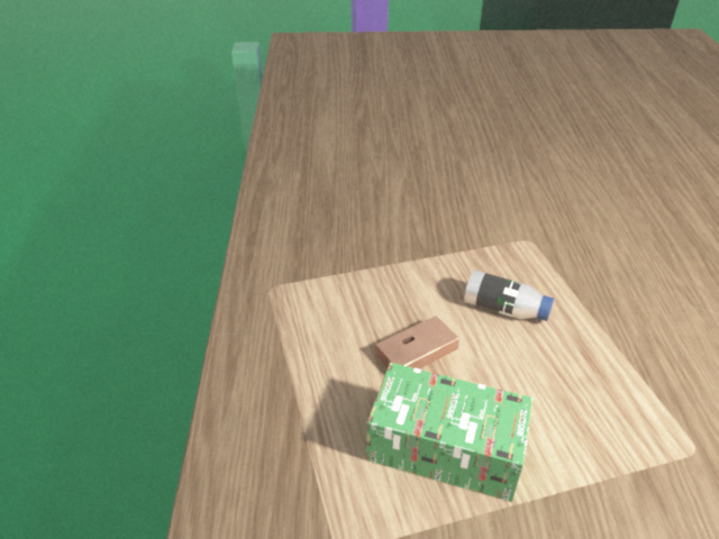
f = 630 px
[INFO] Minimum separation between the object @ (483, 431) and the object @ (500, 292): 15.9 centimetres
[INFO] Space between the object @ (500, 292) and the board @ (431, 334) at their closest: 4.9 centimetres
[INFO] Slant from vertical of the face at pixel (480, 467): 0°
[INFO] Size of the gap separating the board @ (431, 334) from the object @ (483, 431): 3.0 centimetres
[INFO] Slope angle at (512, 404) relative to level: 0°
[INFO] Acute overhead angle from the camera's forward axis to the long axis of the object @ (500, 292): 65°
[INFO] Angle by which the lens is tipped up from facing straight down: 50°
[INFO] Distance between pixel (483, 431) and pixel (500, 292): 22.7 centimetres
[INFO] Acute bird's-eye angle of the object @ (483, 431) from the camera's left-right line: 18°
